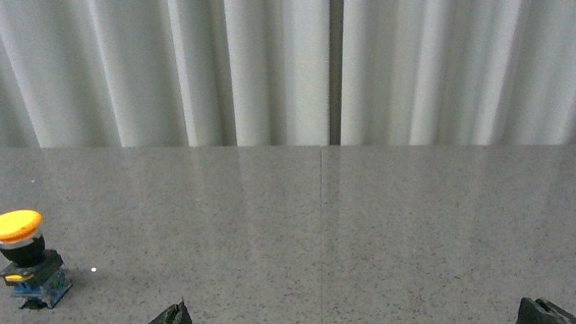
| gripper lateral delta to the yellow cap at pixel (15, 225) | Left 9.3 inches |
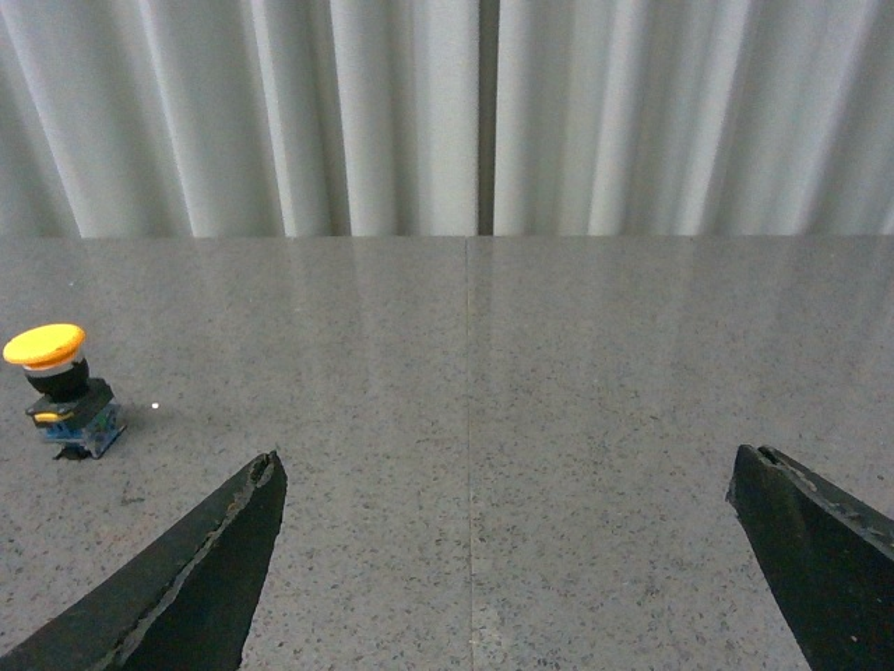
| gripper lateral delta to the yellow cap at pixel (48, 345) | Left 9.3 inches |
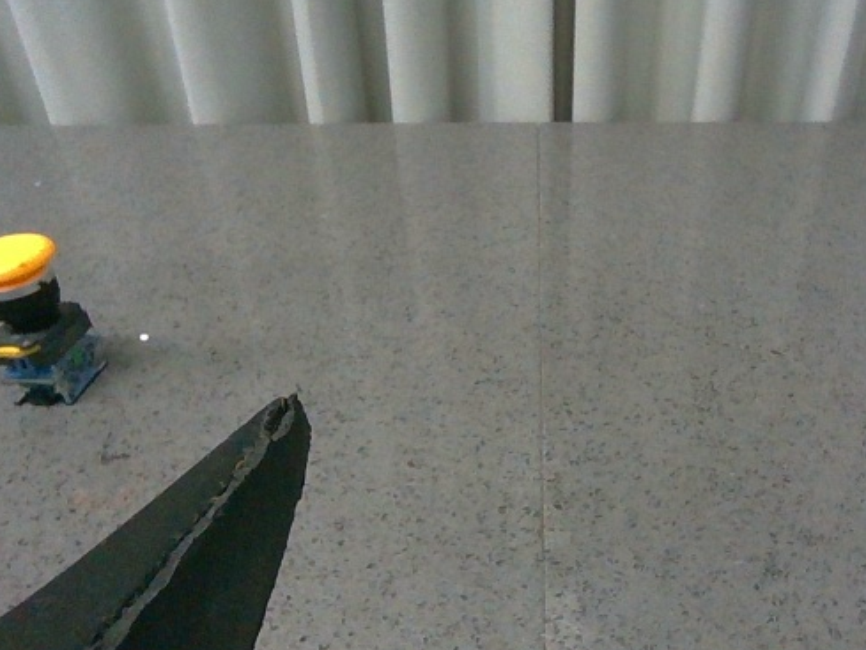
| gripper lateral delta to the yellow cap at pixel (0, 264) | Left 9.3 inches |
